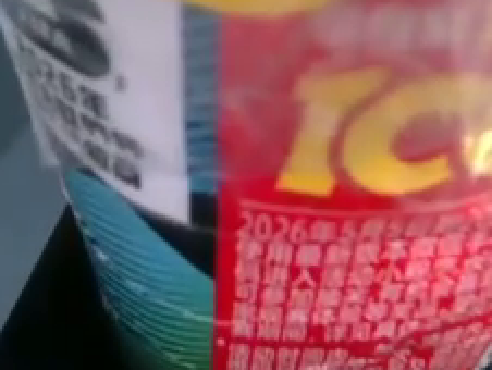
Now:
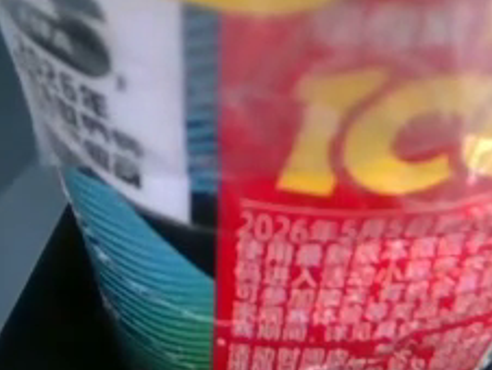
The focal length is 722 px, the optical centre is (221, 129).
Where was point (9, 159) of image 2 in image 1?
out of view
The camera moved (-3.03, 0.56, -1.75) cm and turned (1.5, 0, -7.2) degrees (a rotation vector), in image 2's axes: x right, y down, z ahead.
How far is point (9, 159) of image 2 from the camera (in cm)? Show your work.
Match in image 1: out of view, so can't triangulate
Estimated depth ~ 41.0 cm
